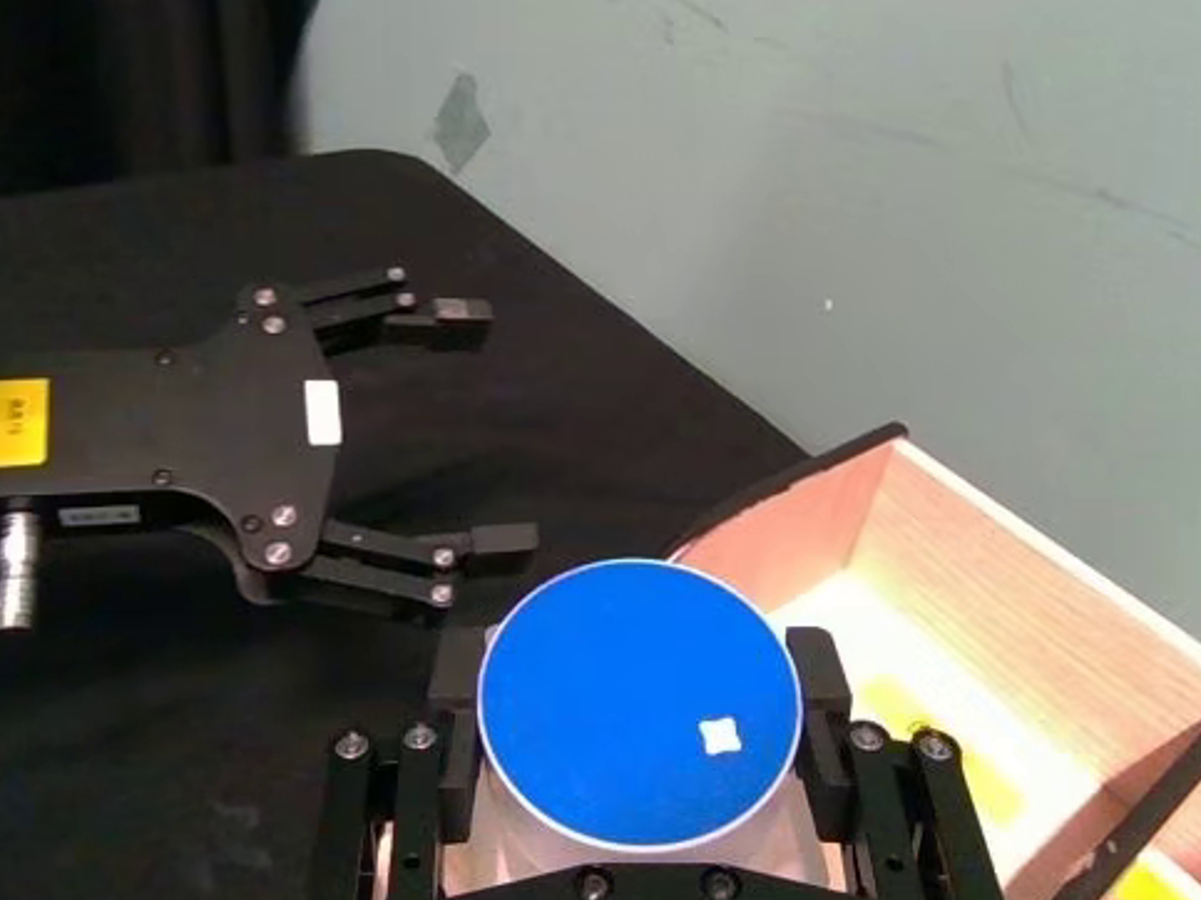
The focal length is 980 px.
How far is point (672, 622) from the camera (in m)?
0.150
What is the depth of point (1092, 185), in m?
0.365
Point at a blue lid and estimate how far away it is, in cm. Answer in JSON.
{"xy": [637, 689], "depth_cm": 14.4}
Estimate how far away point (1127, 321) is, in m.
0.368
